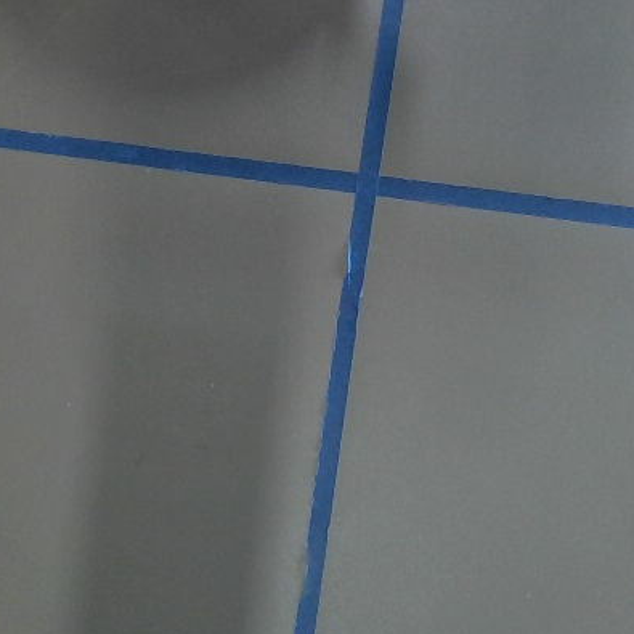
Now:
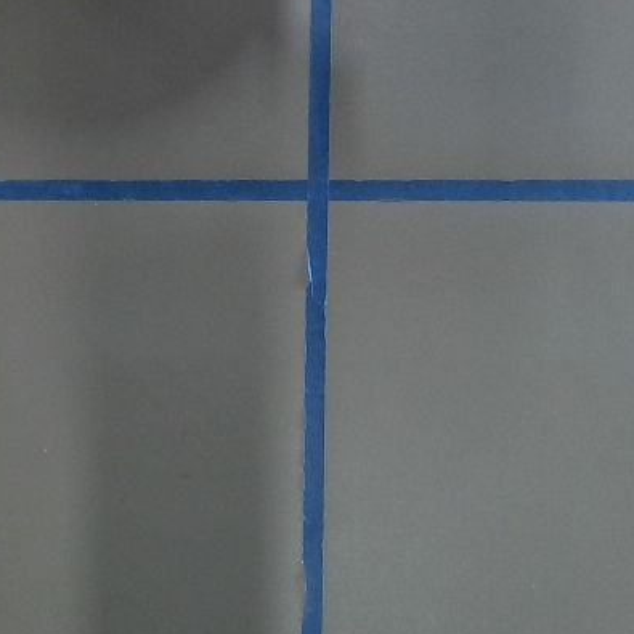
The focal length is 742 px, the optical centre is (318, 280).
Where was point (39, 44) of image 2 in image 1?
[112, 7]
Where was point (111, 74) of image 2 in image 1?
[179, 45]
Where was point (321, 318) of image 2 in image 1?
[355, 309]
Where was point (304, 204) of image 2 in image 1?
[352, 196]
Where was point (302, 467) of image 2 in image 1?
[317, 453]
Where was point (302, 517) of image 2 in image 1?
[311, 501]
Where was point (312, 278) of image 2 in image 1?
[350, 269]
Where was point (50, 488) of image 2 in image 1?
[68, 442]
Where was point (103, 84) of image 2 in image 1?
[170, 54]
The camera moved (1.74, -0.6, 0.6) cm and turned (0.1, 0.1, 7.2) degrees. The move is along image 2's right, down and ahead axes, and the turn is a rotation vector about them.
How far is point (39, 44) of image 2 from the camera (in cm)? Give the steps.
Match in image 1: (112, 7)
Lens distortion: small
Corrected for the turn = (112, 7) rotated by (-0.1, -0.1, -7.2) degrees = (78, 36)
Shift in x = 78 - 39 = 39 px
Pixels from centre = 78 - 318 = -240 px
Depth = (focal length · move right - pixels from centre · move ahead) / shift = (742 · 1.74 - (-240) · 0.6) / 39 = (1291.08 - (-144)) / 39 = 1435.08 / 39 = 36.8 cm
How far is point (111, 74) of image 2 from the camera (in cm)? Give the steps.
Match in image 1: (179, 45)
Lens distortion: small
Corrected for the turn = (179, 45) rotated by (-0.1, -0.1, -7.2) degrees = (149, 66)
Shift in x = 149 - 111 = 38 px
Pixels from centre = 149 - 318 = -169 px
Depth = (focal length · move right - pixels from centre · move ahead) / shift = (742 · 1.74 - (-169) · 0.6) / 38 = (1291.08 - (-101.4)) / 38 = 1392.48 / 38 = 36.6 cm
